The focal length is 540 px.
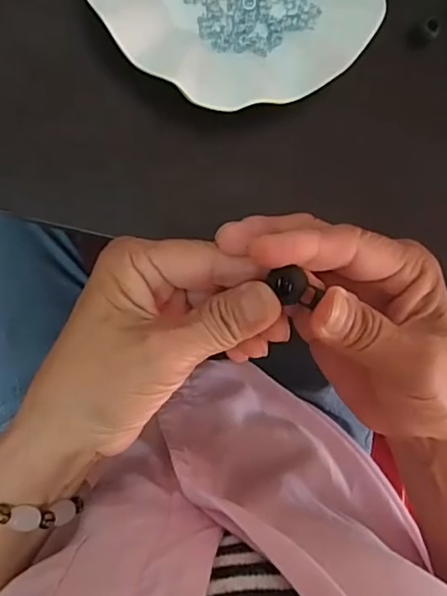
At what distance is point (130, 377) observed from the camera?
0.201 metres

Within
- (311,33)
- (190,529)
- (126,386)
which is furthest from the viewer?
(311,33)

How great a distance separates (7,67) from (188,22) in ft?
0.358

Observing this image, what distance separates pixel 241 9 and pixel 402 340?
0.751ft

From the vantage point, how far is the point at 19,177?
0.981 ft

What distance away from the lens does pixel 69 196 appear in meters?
0.308

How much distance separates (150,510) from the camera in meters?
0.235

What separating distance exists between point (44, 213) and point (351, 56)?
205mm

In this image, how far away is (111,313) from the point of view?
0.214 metres

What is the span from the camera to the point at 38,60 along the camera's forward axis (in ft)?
0.997

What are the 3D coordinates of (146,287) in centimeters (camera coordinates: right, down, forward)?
(-3.2, -0.4, 22.0)

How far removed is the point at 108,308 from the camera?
8.41 inches

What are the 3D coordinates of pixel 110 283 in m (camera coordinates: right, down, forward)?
(-0.046, -0.006, 0.216)

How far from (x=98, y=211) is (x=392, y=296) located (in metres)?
0.172

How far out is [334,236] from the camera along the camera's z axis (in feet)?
0.703

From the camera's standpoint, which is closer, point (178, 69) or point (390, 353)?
point (390, 353)

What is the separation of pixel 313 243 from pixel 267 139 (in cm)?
15.1

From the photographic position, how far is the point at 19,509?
225 mm

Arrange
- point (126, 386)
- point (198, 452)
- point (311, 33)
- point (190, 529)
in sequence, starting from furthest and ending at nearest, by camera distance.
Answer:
point (311, 33)
point (198, 452)
point (190, 529)
point (126, 386)

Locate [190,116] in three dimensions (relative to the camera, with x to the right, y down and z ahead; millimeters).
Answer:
(-21, -109, 323)

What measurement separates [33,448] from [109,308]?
6.4 centimetres

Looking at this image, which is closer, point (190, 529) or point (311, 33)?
point (190, 529)

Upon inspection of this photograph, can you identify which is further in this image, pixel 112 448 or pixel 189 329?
pixel 112 448
